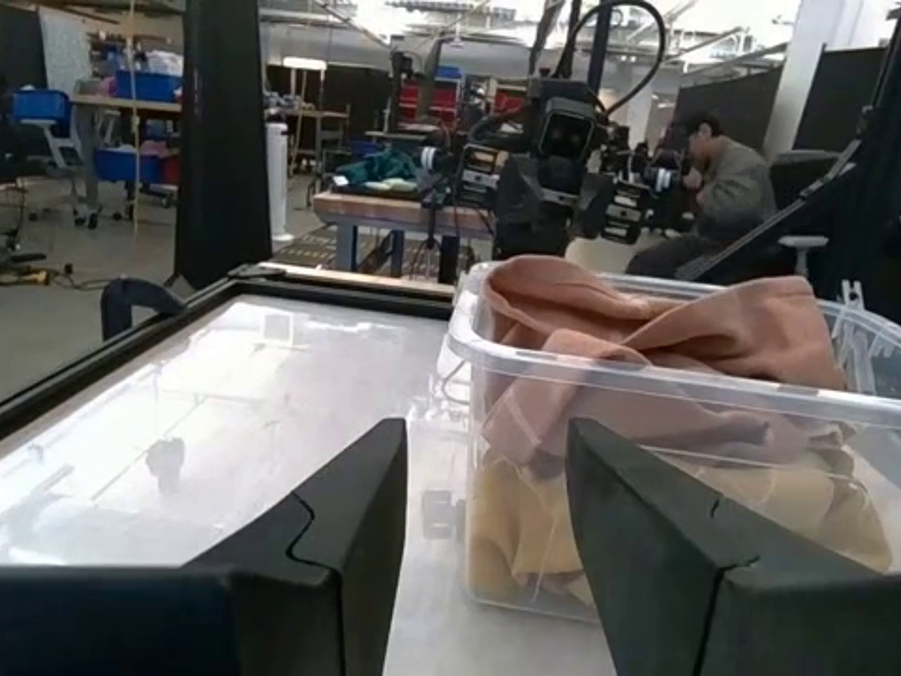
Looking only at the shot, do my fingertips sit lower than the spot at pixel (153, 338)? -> Yes.
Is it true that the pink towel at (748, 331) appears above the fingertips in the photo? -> Yes.
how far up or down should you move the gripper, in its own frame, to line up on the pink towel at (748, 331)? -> The TCP, moving up or down in the gripper's frame to center on the pink towel at (748, 331), needs to go 4.9 centimetres down.
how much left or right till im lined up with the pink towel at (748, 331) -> For the pink towel at (748, 331): 15.6 centimetres to the right.
